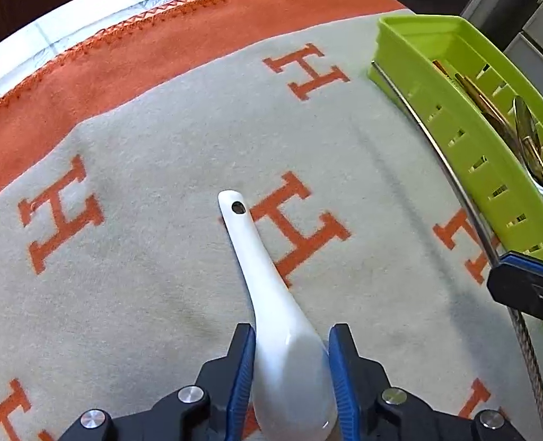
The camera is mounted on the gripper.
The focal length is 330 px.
### what depth is pixel [273, 261] at
A: 14.6 centimetres
B: 25.3 centimetres
A

### Pixel [273, 261] and pixel [73, 312]: distance?
A: 9.6 centimetres
B: 5.0 centimetres
C: 18.3 centimetres
A

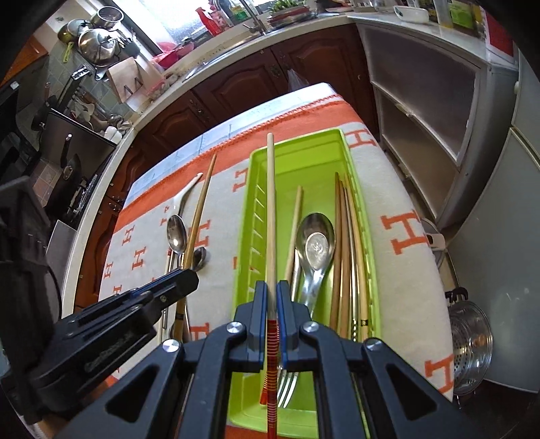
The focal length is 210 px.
### what depth is pixel [373, 345] at
A: 3.0 centimetres
B: 6.4 centimetres
B

### Pixel [260, 252] and pixel [245, 66]: distance?
A: 29.7 centimetres
B: 131.5 centimetres
C: 80.1 centimetres
D: 48.8 centimetres
C

